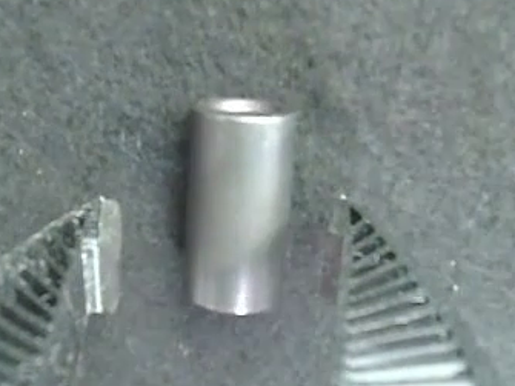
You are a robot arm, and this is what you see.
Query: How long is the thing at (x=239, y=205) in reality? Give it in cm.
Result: 4.1 centimetres.
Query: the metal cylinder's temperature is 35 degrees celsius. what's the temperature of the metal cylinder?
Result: the metal cylinder is at 35 degrees celsius.
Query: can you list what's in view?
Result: there's a shiny metal cylinder on a dark grey surface, with two ribbed gripper fingers at the sides.
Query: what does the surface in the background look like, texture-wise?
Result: it's dark grey with a rough, speckled look, a bit like carpet or felt.
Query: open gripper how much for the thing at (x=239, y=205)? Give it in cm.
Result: Approximately 1.9 centimetres.
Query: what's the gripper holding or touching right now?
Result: nothing right now
